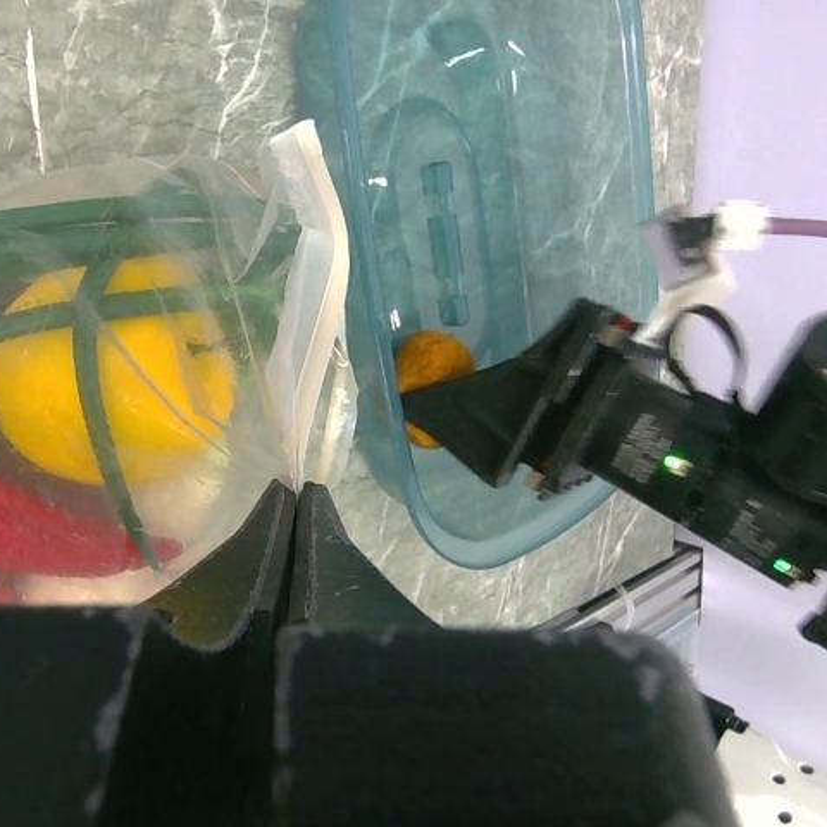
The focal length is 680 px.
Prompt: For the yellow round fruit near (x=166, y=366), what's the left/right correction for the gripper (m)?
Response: Left: 0.061 meters.

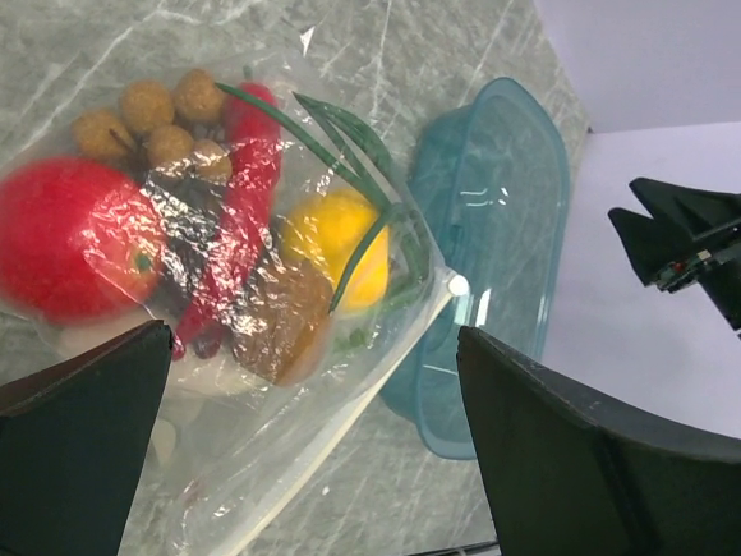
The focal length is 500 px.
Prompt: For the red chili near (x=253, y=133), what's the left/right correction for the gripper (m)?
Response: Left: 0.037 meters.

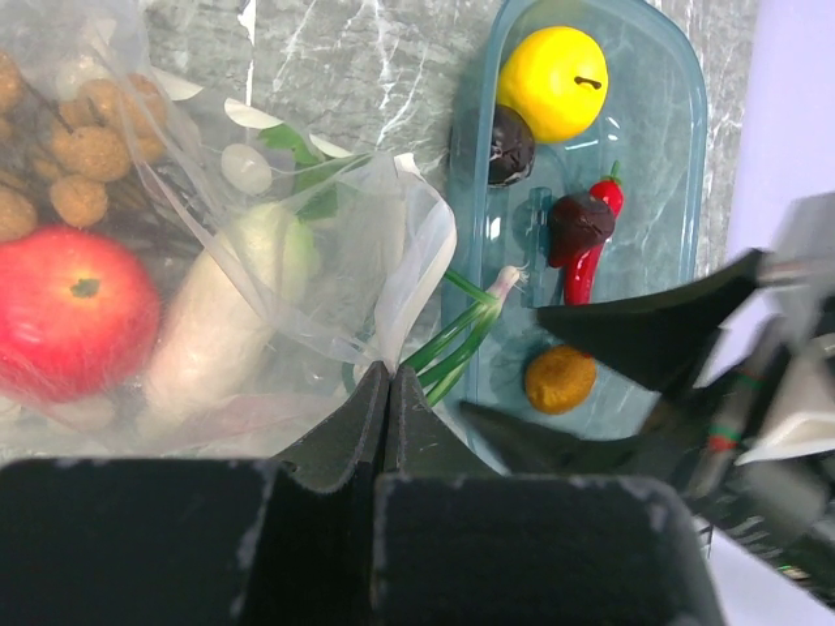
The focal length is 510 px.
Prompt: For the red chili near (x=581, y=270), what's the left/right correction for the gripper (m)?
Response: Right: 0.151 meters.

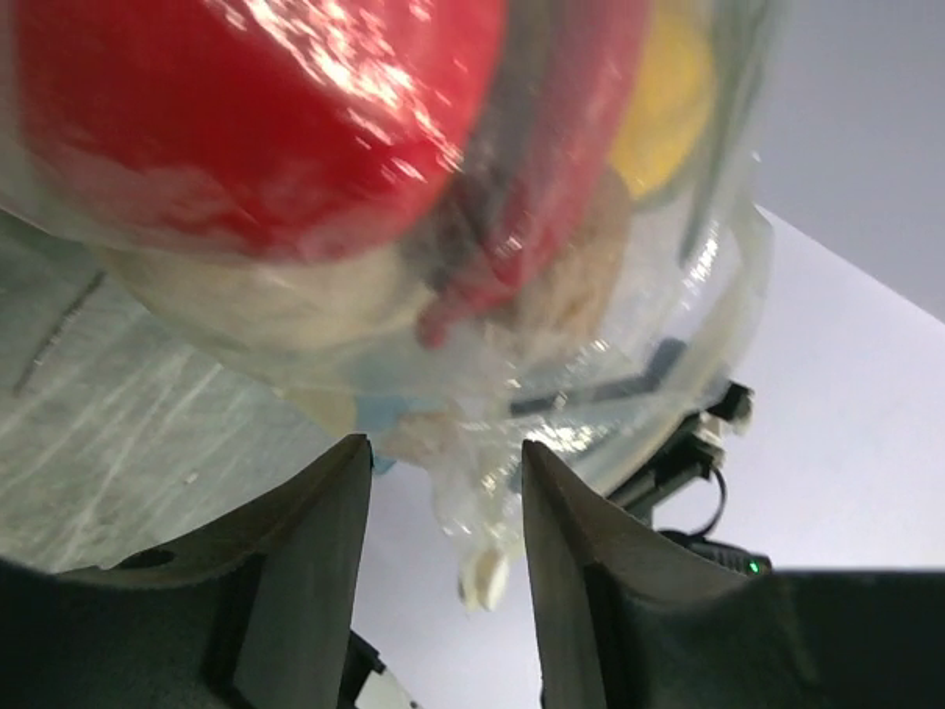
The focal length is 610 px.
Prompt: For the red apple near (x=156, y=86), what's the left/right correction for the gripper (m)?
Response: Left: 0.032 meters.

